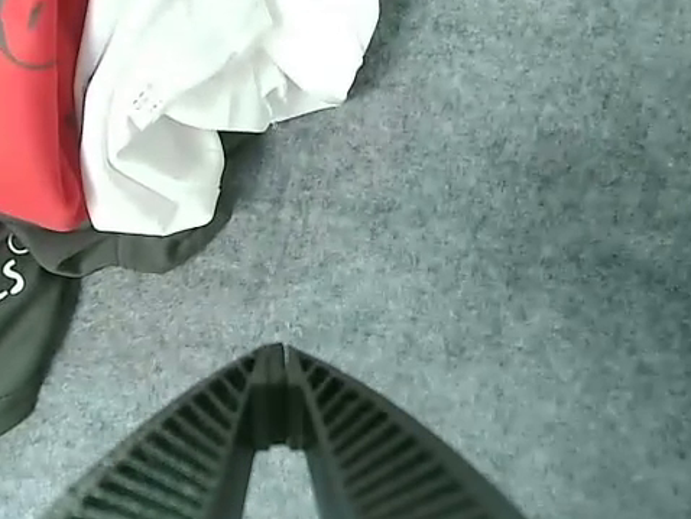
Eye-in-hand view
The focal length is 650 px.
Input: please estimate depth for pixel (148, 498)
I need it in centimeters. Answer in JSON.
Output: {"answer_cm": 8.7}
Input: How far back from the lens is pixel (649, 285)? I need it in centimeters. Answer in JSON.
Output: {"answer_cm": 26.4}
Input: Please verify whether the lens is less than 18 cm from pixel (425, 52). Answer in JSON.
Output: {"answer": false}
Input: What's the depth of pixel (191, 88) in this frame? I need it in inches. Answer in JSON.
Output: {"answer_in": 8.0}
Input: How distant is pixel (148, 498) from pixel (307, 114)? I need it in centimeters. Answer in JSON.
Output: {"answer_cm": 20.8}
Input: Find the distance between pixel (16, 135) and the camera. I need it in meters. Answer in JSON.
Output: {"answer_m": 0.177}
